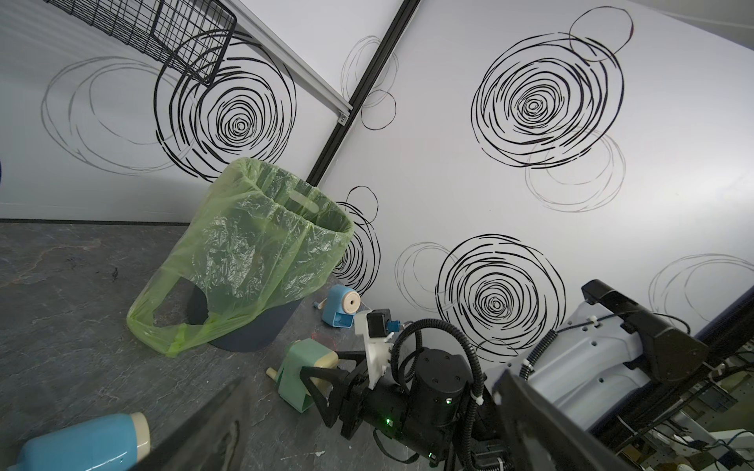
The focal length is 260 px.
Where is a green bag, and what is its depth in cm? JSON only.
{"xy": [260, 249], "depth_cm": 32.2}
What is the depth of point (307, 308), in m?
0.619
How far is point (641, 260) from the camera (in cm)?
59.1
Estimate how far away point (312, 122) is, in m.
0.769
